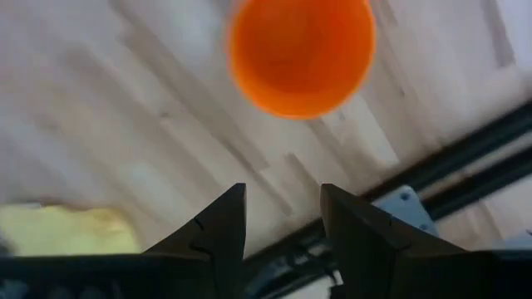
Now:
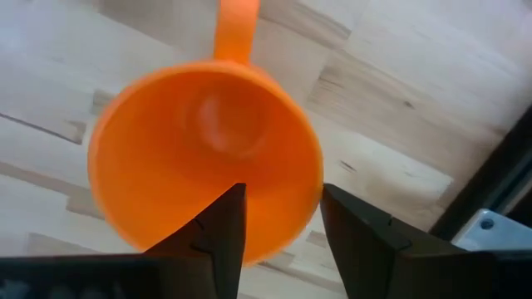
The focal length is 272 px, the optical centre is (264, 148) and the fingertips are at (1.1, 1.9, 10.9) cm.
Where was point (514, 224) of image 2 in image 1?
[419, 204]
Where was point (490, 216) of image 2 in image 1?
[410, 192]
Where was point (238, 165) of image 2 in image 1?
[276, 68]
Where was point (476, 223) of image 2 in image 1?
[398, 193]
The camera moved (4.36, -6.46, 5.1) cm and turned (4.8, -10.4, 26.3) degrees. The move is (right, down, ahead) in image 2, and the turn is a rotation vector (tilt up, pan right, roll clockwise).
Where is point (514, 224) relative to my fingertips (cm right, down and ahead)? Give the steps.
Same point in image 1: (419, 204)
Lens distortion: small
With the camera's turn undone = (419, 204) rotated by (-4.8, 10.4, -26.3) degrees = (510, 138)
Shift in y = 138 - 224 = -86 px
Pixels from centre = 138 - 148 = -10 px
Depth = (focal length · move down - pixels from centre · move ahead) / shift = (272 · (-6.46) - (-10) · 5.1) / (-86) = (-1757.12 - (-51)) / (-86) = -1706.12 / (-86) = 19.8 cm
Right of the camera ≈ 18.4 cm
Down from the camera ≈ 5.7 cm
From the fingertips = (right, down, depth) - fingertips = (18.4, 5.7, 19.8) - (1.1, 1.9, 10.9) = (17.3, 3.8, 8.9) cm
Between the fingers? no
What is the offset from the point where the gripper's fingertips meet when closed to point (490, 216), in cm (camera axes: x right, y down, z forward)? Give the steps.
Same point in image 1: (410, 192)
Lens distortion: small
With the camera's turn undone = (410, 192) rotated by (-4.8, 10.4, -26.3) degrees = (492, 131)
Shift in y = 131 - 216 = -85 px
Pixels from centre = 131 - 148 = -17 px
Depth = (focal length · move down - pixels from centre · move ahead) / shift = (272 · (-6.46) - (-17) · 5.1) / (-85) = (-1757.12 - (-86.7)) / (-85) = -1670.42 / (-85) = 19.7 cm
Right of the camera ≈ 16.6 cm
Down from the camera ≈ 5.0 cm
From the fingertips = (right, down, depth) - fingertips = (16.6, 5.0, 19.7) - (1.1, 1.9, 10.9) = (15.5, 3.1, 8.8) cm
Between the fingers? no
